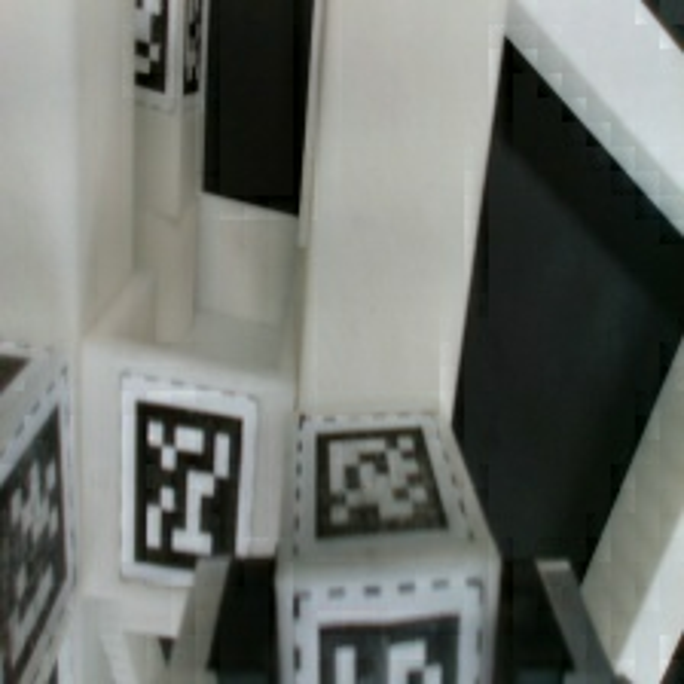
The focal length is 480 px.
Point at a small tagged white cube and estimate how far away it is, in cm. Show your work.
Location: (187, 450)
Edges: (123, 480), (251, 480)
Size in the image = 251 - 123 = 128 px
True size ≈ 2.3 cm
Distance from the camera = focal length * true size / size in the image = 480 * 2.3 / 128 = 8.6 cm
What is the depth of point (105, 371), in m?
0.080
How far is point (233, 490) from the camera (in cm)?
9.3
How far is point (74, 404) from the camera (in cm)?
7.9
